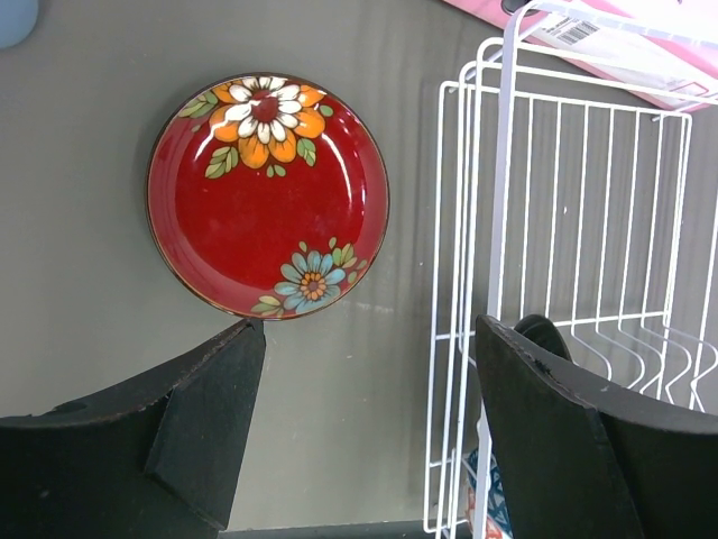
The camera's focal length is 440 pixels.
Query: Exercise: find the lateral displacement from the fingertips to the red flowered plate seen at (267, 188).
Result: left by 2.7in
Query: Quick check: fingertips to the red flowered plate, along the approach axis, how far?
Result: about 5.8in
